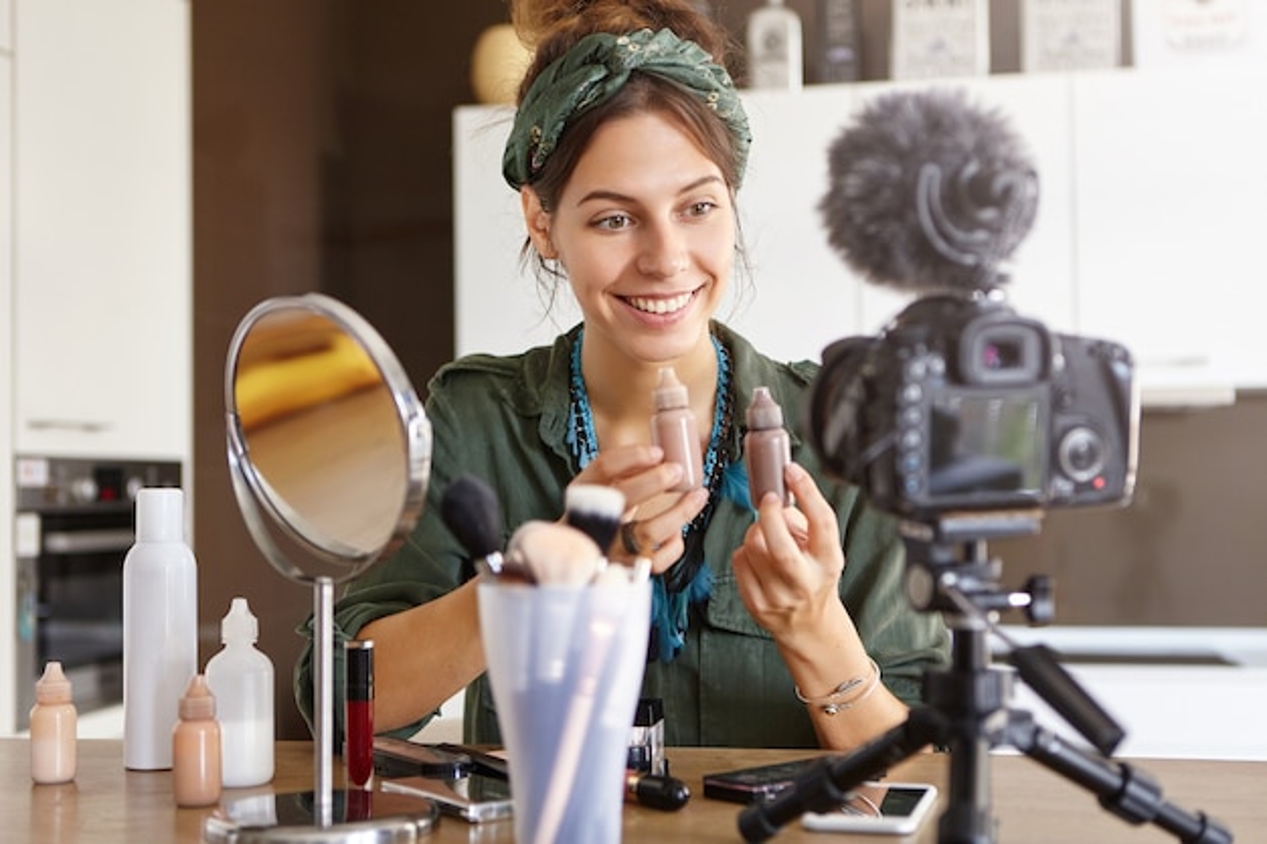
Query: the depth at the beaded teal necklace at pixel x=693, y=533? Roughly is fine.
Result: It's roughly 184 cm from the lens.
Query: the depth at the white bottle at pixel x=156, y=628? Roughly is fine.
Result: It's roughly 152 cm from the lens.
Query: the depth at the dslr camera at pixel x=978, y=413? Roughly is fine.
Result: It's roughly 113 cm from the lens.
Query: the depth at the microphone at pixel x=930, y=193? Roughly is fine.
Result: It's roughly 115 cm from the lens.
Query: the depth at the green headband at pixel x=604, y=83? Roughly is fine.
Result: It's roughly 176 cm from the lens.
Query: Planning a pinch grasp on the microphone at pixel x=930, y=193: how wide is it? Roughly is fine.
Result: 10 cm, roughly.
